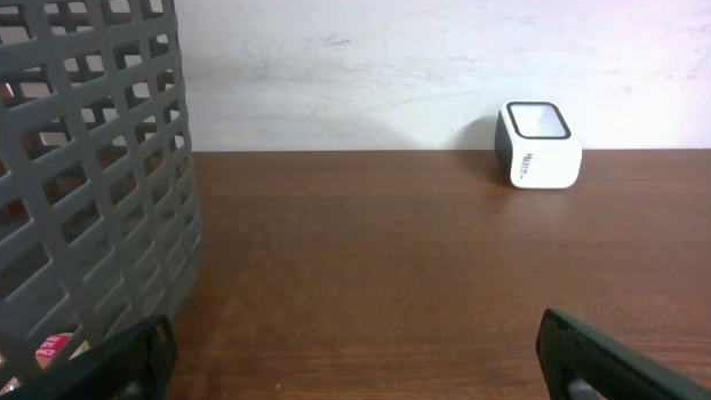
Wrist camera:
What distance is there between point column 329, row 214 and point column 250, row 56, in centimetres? 28.7 cm
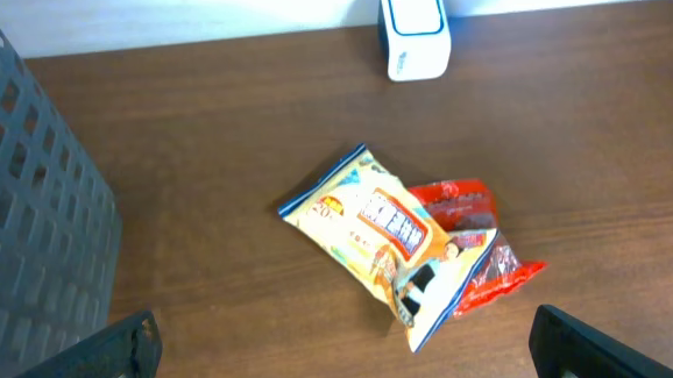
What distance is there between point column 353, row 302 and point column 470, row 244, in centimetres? 13.8 cm
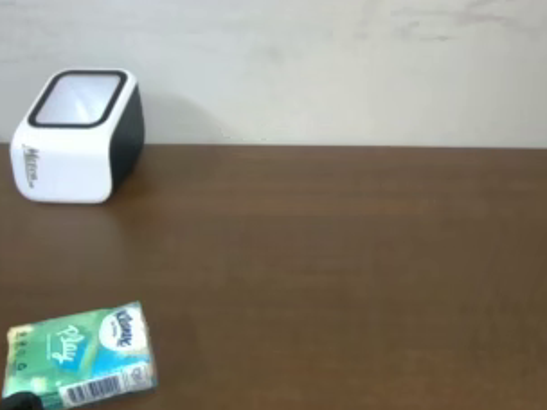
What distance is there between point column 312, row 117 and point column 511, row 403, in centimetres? 39.0 cm
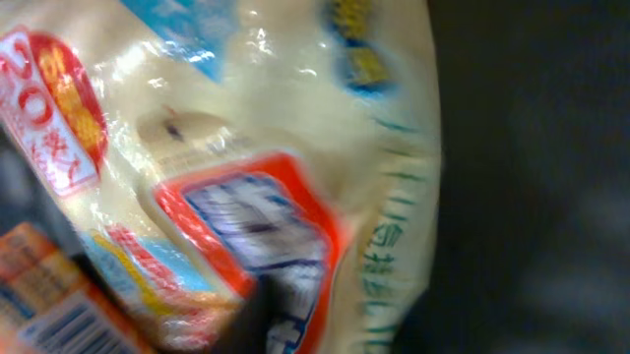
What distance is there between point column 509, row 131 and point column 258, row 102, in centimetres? 7.8 cm
